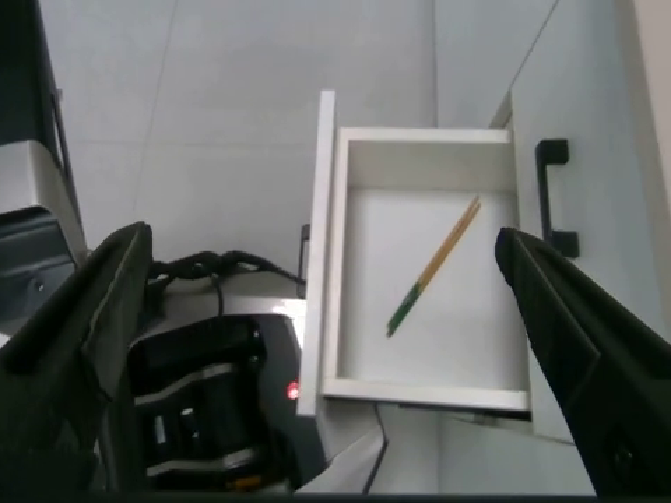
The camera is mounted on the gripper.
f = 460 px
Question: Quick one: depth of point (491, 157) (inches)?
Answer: That's 22.6 in.

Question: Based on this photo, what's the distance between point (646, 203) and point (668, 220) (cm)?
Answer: Somewhere around 1.3 cm.

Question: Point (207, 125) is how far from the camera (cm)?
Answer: 120.6 cm.

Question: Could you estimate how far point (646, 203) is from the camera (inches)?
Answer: It's roughly 9.8 in from the lens.

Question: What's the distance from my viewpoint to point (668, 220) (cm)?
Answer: The camera is 24.1 cm from point (668, 220).

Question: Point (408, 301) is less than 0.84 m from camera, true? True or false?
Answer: true

